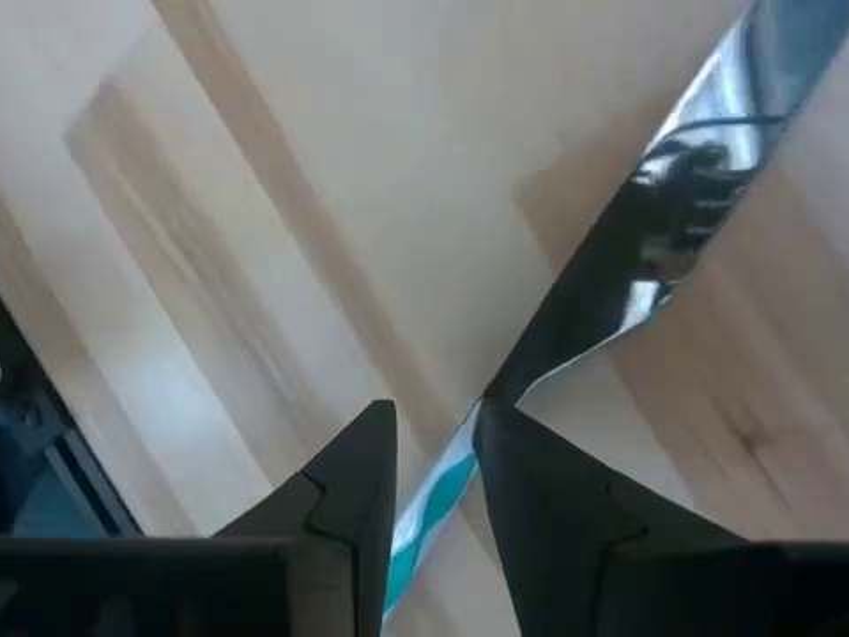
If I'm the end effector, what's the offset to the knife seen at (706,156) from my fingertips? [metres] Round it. 0.04 metres to the right, 0.05 metres up and 0.00 metres back in the hand's frame.
